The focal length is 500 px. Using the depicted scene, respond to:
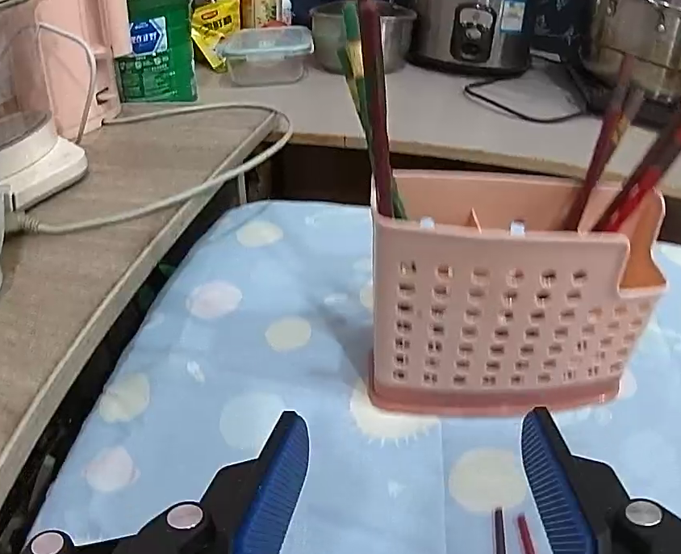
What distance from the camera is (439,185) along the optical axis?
0.944 feet

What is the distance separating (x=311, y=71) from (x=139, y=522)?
2.513ft

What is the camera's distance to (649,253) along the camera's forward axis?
0.930 feet

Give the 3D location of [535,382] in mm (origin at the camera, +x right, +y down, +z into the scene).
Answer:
(126, 69, 301)

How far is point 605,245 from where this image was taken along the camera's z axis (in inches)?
9.06

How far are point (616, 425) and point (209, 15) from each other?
91.7 cm

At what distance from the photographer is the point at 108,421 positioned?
1.042 ft

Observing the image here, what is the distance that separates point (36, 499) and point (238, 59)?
0.676m

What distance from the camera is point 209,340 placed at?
14.94 inches

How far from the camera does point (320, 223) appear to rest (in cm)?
51.1

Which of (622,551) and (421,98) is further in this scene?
(421,98)

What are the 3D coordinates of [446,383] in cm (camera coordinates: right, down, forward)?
(6.7, 6.7, 30.5)

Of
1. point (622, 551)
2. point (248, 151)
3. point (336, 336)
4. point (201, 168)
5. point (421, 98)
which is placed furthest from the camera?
point (421, 98)

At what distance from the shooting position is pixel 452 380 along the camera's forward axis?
0.303 m

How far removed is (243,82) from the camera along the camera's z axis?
2.489ft

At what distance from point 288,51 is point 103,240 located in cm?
47.6

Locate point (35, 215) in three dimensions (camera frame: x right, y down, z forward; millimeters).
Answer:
(-301, -60, 419)

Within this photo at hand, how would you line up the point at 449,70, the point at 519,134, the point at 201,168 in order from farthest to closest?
the point at 449,70
the point at 519,134
the point at 201,168

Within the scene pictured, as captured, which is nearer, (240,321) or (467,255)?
(467,255)

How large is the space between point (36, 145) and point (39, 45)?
0.376 ft

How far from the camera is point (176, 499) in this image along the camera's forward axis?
0.898ft

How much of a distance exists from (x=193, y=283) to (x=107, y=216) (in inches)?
3.97

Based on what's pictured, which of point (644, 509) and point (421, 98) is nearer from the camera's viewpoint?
point (644, 509)
